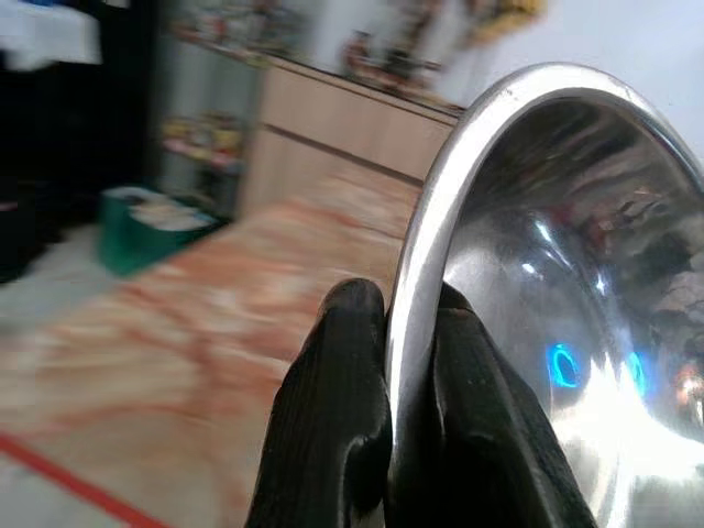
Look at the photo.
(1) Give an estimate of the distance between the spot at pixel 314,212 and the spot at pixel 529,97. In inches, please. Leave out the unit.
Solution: 27.3
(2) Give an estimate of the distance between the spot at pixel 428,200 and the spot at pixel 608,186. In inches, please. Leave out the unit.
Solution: 3.8
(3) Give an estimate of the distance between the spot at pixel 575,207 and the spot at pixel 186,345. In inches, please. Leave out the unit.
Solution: 12.5
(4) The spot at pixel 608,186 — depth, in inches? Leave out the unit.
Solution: 5.6
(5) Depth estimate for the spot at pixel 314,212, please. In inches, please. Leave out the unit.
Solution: 30.5
